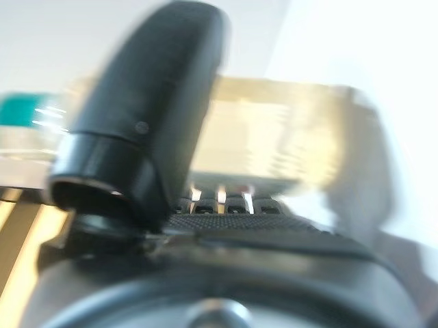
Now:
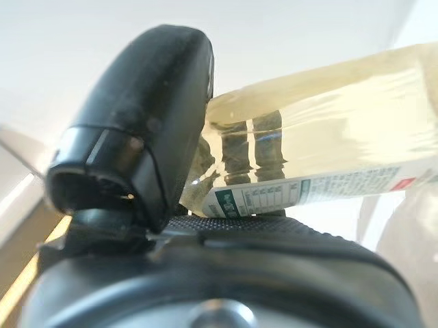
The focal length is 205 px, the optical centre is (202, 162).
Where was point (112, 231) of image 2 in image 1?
on the gripper
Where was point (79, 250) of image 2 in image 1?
on the gripper
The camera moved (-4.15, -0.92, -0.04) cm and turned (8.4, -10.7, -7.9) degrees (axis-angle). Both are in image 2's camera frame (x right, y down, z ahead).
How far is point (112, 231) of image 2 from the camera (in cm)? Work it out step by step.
Match in image 1: it moves with the camera, so can't triangulate
Estimated depth ≈ 5.4 cm
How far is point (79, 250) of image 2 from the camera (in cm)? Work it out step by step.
Match in image 1: it moves with the camera, so can't triangulate
Estimated depth ≈ 5.5 cm
